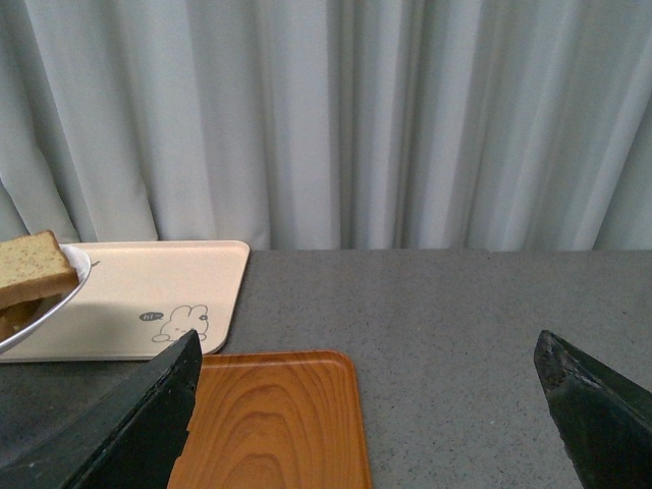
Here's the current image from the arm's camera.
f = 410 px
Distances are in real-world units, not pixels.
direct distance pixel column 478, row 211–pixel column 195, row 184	19.1 inches
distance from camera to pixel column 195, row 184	25.4 inches
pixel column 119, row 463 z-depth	2.7 inches
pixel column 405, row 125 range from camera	24.7 inches
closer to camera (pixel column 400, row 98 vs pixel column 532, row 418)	pixel column 532, row 418
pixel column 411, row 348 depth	19.5 inches
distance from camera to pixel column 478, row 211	28.3 inches
